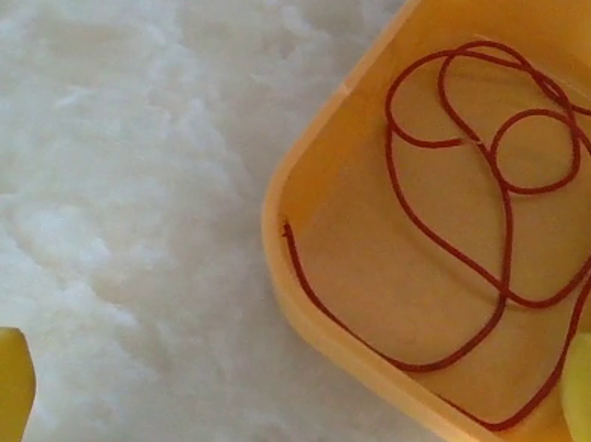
Determine if the orange bin at (401,292) is positioned left of the end effector. Yes or no?
Answer:
No
Distance of the orange bin at (401,292) from the lens, in centimetres?
Answer:
27.9 cm
